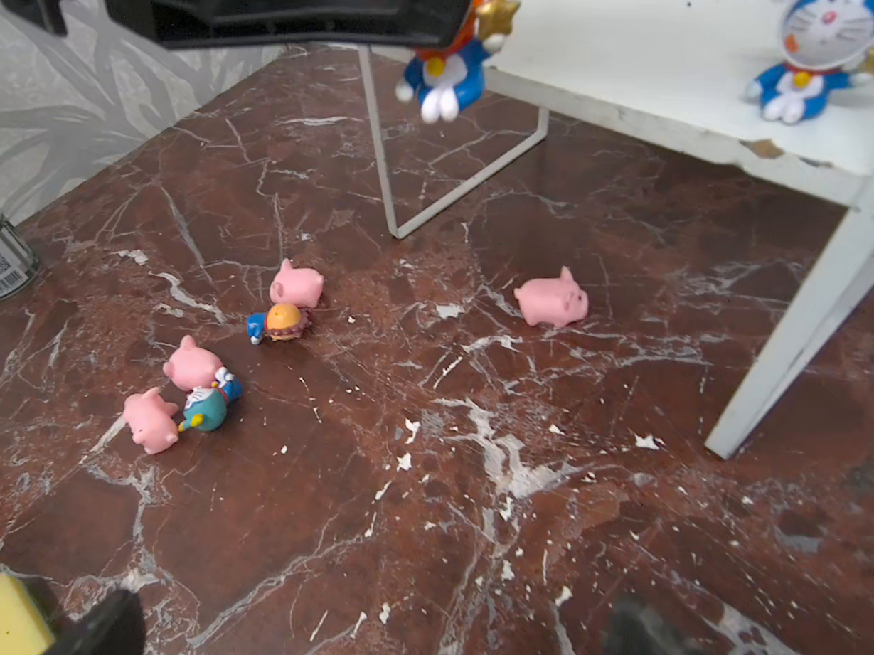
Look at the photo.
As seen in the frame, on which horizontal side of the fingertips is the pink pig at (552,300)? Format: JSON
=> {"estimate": "right"}
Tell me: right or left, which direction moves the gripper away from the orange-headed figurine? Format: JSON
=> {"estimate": "left"}
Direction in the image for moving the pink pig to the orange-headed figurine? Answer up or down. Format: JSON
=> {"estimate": "up"}
